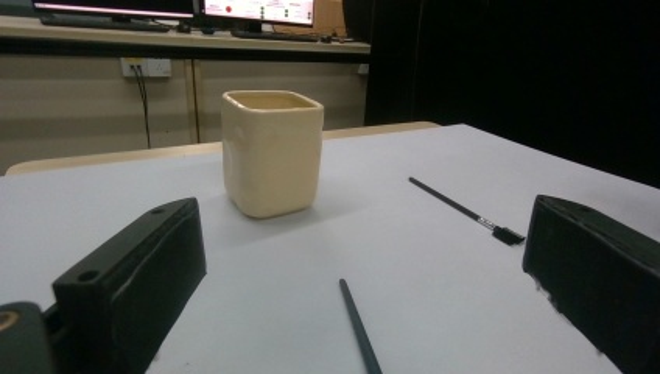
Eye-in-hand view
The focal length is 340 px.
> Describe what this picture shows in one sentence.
A cream-coloured, square-sided cup and two thin dark sticks, one with a wider dark end, are on a white tabletop between two dark gripper fingers, with computer screens in the background.
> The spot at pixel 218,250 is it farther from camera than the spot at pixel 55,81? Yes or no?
no
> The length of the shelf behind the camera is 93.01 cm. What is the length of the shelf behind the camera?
The shelf behind the camera is 93.01 cm long.
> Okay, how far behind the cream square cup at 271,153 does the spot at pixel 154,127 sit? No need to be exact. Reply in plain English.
The depth of the spot at pixel 154,127 exceeds that of the cream square cup at 271,153 by 108 cm.
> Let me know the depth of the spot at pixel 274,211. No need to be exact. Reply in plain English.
The distance from the camera to the spot at pixel 274,211 is 33 cm.
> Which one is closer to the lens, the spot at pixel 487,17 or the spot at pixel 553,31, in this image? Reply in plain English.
Comparing the spot at pixel 487,17 and the spot at pixel 553,31, the smaller distance from the camera belongs to the spot at pixel 553,31.
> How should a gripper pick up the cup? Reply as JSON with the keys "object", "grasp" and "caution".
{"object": "cup", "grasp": "close the fingers on two opposite sides of the cup", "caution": "grip gently and keep it upright, as it may be breakable"}
